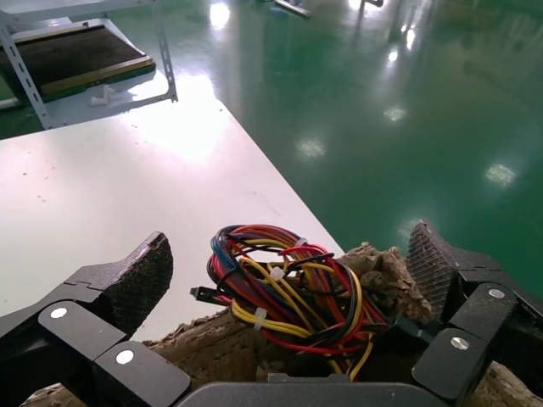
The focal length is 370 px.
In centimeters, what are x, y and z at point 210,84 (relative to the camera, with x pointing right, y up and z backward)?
(-39.8, 77.9, -241.8)

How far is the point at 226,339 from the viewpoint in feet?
0.580

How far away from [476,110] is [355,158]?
0.888 meters

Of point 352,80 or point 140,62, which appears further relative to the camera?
point 352,80

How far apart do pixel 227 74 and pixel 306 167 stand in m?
1.107

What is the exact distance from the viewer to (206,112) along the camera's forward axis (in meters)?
0.829

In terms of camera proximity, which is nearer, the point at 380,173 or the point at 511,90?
the point at 380,173

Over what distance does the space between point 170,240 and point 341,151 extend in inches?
58.14

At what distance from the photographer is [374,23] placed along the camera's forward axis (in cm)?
315.9

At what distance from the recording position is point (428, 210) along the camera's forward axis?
161.1cm

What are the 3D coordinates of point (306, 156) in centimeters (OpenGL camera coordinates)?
(17.7, 23.7, -188.1)

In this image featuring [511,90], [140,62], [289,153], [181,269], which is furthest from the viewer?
[511,90]

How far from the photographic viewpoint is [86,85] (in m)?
1.393

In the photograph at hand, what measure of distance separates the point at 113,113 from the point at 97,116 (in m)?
0.053

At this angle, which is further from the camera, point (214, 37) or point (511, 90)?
point (214, 37)

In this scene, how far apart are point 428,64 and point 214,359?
2.870 metres

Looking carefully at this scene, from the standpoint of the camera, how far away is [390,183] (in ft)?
5.690

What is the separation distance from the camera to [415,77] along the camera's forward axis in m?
2.469

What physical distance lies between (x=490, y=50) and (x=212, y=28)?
2189 mm

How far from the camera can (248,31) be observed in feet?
10.058

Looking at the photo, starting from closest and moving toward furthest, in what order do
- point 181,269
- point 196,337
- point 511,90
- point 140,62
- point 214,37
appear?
point 196,337 → point 181,269 → point 140,62 → point 511,90 → point 214,37

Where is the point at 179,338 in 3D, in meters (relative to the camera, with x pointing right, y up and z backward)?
(-0.043, -0.063, -0.171)

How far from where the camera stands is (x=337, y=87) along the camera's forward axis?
93.60 inches
